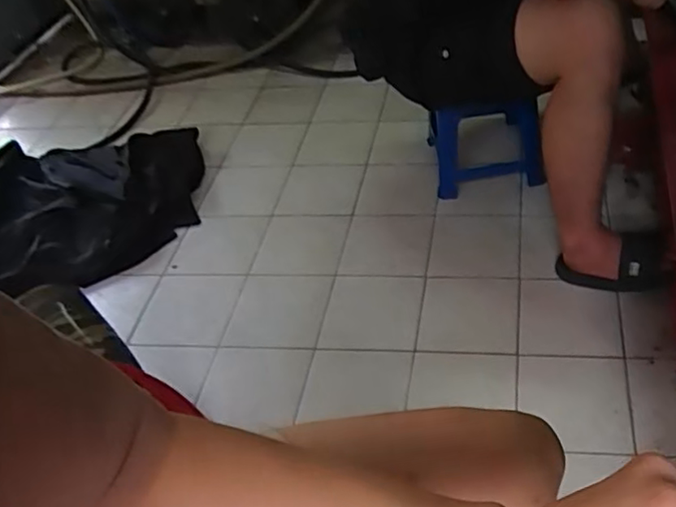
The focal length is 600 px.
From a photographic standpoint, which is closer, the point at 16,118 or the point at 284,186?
the point at 284,186

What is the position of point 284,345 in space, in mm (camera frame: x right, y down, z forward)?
(-100, 189, 1240)

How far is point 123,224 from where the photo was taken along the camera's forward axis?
1577 mm

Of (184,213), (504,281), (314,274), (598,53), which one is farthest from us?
(184,213)

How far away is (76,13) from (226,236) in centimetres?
138.1

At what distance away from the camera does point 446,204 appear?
1447mm

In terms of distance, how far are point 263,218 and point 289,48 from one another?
2.585ft

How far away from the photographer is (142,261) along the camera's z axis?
1.47 m

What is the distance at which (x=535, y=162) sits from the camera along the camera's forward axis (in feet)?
4.64

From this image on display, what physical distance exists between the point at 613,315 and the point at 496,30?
22.23 inches

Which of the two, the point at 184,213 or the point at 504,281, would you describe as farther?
the point at 184,213

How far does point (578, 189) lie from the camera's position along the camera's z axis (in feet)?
3.46

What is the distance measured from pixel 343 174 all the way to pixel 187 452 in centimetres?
131.6

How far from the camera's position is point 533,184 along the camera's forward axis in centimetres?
142.2

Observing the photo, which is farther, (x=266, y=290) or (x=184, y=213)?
(x=184, y=213)

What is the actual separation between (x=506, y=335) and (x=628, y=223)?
0.43 metres

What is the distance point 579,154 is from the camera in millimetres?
1013

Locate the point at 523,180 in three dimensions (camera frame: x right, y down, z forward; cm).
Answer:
(45.5, -17.8, 142.8)

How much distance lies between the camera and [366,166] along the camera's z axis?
162.1 cm

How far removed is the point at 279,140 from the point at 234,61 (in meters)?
0.50

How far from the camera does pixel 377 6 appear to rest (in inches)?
53.34

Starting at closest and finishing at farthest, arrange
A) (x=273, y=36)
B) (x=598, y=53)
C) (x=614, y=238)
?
(x=598, y=53) → (x=614, y=238) → (x=273, y=36)

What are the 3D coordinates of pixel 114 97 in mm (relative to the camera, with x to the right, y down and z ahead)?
(-650, -457, 2064)
